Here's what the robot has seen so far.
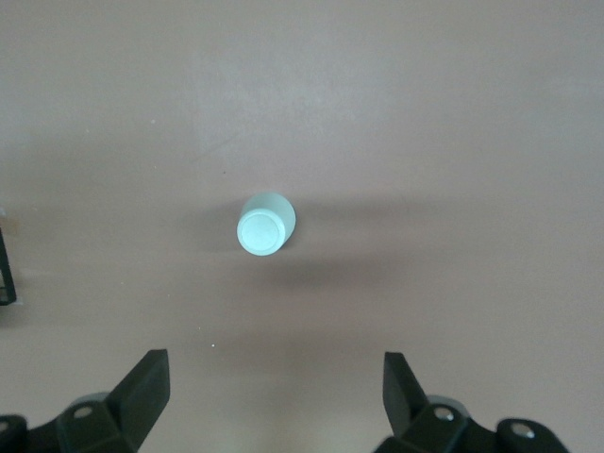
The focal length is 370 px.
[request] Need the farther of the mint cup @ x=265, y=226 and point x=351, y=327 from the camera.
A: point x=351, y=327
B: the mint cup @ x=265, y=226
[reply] A
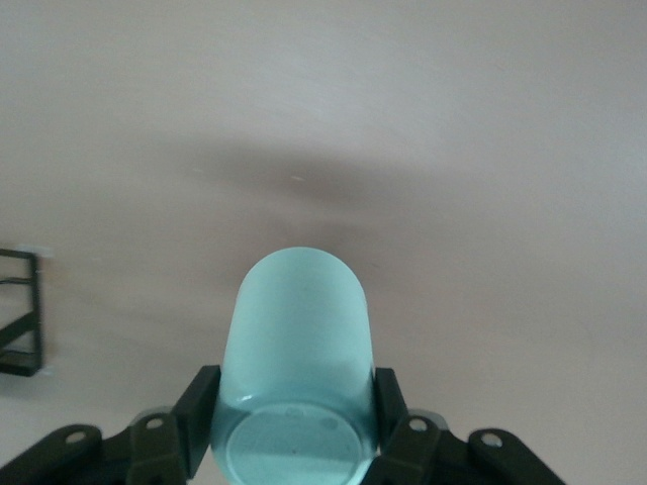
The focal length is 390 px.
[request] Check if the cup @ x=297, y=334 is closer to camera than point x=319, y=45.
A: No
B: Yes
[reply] B
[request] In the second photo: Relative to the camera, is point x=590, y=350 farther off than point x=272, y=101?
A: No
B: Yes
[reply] B
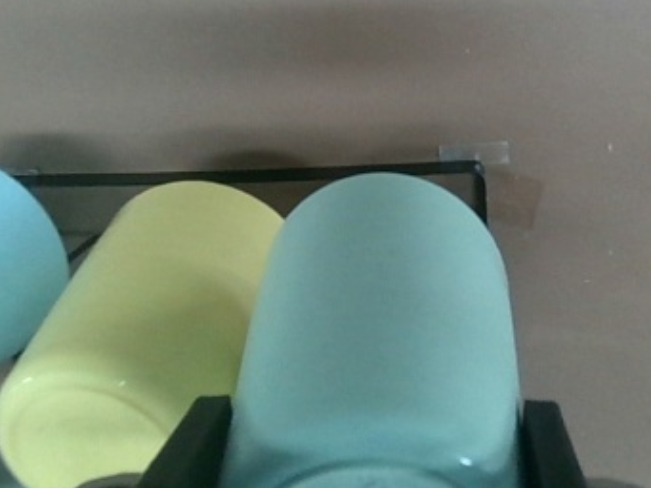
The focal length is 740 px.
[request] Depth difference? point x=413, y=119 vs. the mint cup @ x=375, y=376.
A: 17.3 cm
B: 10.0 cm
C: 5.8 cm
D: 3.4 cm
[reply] A
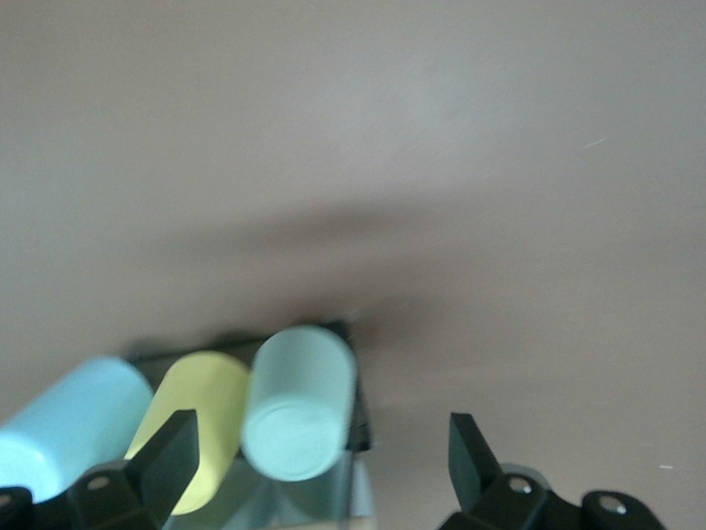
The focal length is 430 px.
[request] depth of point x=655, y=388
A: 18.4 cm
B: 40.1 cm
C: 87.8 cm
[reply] B
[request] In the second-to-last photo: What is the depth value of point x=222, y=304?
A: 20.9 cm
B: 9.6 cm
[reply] A
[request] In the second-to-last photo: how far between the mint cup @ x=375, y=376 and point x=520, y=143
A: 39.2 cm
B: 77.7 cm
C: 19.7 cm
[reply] C
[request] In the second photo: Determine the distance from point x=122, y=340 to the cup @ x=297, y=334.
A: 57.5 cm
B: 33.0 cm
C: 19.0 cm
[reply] B
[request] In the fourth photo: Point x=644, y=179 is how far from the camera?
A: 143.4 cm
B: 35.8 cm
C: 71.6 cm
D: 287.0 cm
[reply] B
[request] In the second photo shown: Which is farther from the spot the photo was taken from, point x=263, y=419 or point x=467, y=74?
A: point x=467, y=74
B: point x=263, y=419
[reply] A
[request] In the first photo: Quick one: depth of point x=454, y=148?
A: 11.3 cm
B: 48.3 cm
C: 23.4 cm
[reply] B
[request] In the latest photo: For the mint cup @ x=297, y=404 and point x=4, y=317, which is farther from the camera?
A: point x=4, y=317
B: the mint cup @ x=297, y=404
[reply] A
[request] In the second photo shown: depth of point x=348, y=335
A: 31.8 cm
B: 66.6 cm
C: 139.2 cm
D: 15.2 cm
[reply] D
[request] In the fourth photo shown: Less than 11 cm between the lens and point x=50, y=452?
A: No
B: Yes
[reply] A
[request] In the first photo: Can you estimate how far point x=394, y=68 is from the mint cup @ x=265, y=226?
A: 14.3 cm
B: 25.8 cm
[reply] B
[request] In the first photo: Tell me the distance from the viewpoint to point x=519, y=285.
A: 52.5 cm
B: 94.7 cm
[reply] A
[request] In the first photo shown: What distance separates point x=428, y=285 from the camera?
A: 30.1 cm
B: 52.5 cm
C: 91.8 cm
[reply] B
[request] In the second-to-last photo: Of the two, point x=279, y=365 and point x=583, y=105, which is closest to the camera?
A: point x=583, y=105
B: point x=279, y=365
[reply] B
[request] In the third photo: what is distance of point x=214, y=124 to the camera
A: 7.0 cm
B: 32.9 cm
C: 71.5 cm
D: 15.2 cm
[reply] B
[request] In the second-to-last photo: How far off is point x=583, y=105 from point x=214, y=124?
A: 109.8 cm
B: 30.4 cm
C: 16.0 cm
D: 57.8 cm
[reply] C
